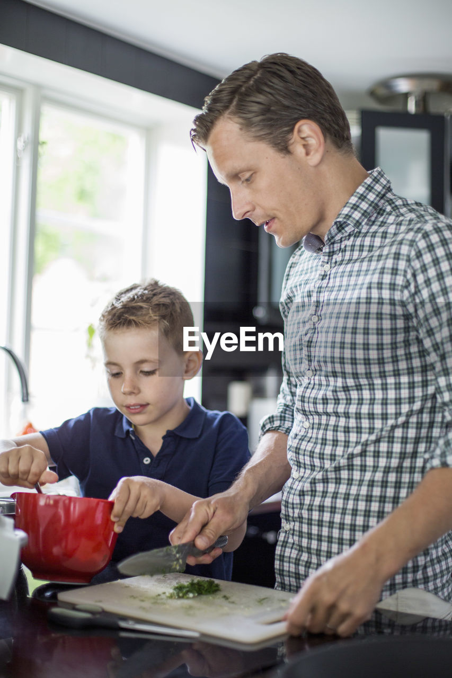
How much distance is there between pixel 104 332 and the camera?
4.71 ft

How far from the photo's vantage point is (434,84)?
3355 mm

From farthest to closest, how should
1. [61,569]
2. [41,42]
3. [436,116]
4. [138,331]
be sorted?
[436,116] > [41,42] > [138,331] > [61,569]

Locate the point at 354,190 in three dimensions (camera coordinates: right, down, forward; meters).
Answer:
(0.22, -0.25, 1.19)

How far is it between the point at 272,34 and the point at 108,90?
28.3 inches

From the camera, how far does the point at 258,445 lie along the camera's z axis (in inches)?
51.1

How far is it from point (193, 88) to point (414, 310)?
8.34ft

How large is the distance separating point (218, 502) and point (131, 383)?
0.37 m

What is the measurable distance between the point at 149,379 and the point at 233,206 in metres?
0.38

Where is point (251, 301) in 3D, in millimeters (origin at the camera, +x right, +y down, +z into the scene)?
(129, -193, 3602)

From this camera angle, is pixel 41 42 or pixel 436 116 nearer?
pixel 41 42

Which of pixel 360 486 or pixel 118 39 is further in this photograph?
pixel 118 39

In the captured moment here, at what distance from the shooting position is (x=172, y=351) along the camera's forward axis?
1.45 m

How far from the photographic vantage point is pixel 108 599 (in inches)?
36.1

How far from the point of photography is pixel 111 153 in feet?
11.2

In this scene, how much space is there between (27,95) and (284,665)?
2737mm

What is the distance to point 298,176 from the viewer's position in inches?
46.0

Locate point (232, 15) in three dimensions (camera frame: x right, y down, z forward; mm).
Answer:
(26, -1214, 2654)

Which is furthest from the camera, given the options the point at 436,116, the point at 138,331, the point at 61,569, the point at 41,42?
the point at 436,116

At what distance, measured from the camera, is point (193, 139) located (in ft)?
4.21

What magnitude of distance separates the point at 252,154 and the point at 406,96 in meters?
2.62

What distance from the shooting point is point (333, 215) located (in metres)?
1.19

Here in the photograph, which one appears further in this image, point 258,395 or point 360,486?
point 258,395
